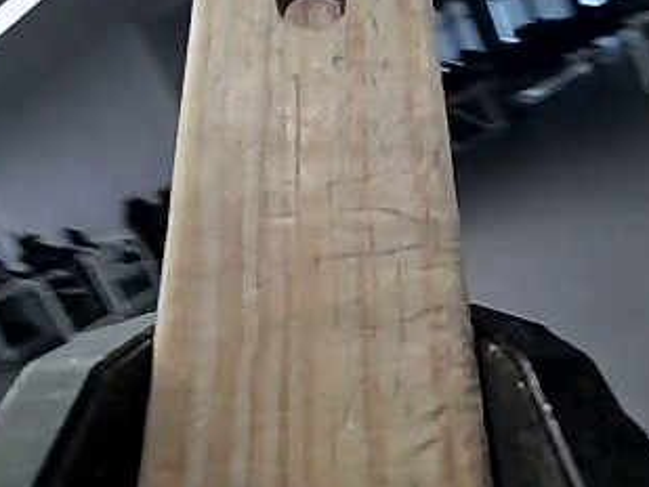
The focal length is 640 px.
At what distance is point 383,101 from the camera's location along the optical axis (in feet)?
0.31

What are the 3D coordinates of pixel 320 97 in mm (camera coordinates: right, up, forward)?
(-1, 21, 93)

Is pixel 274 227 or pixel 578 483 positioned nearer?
pixel 578 483

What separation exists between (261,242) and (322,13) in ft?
0.14

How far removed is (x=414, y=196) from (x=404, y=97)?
0.052ft

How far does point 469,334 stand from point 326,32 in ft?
0.16

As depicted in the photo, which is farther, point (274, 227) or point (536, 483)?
point (274, 227)

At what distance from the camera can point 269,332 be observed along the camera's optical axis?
77 mm

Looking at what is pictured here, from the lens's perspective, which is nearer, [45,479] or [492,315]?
[45,479]

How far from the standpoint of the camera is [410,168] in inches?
3.48

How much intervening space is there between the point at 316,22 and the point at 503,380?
62 millimetres

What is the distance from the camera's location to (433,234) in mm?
84

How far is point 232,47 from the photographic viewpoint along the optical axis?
0.318 feet

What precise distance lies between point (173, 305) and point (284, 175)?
0.077 feet

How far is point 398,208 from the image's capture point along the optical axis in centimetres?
8.6

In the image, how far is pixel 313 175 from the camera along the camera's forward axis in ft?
0.29

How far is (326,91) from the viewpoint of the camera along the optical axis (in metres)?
0.09

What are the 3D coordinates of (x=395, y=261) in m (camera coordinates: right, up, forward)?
(0.009, -0.002, 0.082)

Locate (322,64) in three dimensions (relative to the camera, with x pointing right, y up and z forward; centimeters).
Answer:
(0.0, 2.6, 9.6)

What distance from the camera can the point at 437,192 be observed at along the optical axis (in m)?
0.09
